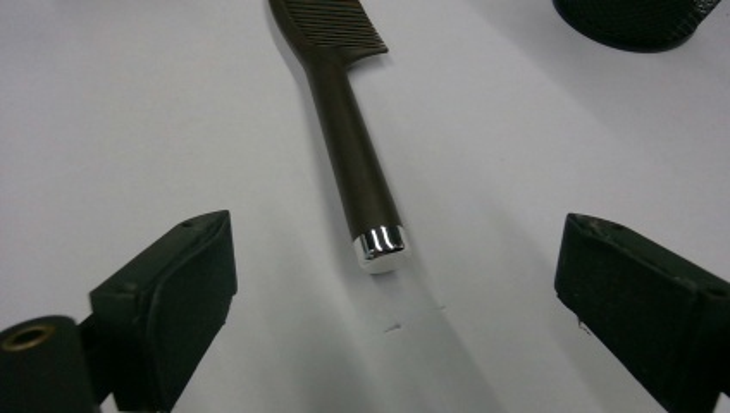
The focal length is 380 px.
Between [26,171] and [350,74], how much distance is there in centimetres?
15.2

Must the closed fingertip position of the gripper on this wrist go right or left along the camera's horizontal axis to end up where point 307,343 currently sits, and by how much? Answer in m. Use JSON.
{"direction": "left", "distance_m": 0.029}

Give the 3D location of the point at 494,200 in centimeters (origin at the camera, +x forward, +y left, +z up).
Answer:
(16.0, -5.6, 0.2)

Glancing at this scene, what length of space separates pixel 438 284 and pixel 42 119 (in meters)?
0.194

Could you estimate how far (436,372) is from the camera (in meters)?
0.127

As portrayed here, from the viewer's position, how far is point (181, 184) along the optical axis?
158mm

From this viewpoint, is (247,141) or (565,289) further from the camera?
(247,141)

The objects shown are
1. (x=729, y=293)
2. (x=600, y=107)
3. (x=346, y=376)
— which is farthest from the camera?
(x=600, y=107)

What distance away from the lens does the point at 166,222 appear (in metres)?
0.150

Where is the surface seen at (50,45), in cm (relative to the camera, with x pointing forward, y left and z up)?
(19.8, 16.7, 8.5)

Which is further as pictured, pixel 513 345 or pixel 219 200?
pixel 219 200

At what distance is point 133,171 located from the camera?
0.161 meters

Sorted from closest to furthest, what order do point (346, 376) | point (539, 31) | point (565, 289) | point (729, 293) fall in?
point (729, 293) → point (565, 289) → point (346, 376) → point (539, 31)

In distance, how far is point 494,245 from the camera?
0.492ft

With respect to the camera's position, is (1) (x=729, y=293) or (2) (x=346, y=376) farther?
(2) (x=346, y=376)

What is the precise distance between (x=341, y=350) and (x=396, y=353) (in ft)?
0.062

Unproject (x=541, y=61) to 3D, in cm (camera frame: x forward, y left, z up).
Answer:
(20.4, -9.7, 7.9)

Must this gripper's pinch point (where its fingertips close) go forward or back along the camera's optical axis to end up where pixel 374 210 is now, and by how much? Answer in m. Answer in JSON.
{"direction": "forward", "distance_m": 0.021}

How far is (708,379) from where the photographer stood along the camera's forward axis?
0.061 meters

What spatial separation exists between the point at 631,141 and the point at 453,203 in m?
0.097

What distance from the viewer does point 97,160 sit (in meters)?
0.163

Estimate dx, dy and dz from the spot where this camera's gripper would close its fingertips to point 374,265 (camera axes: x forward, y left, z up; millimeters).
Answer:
(19, 5, -15)

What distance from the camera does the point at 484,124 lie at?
0.180 m

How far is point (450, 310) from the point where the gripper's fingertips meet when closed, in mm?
46

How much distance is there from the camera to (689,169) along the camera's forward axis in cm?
17.1

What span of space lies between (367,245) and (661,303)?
82 millimetres

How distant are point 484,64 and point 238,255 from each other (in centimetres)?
15.9
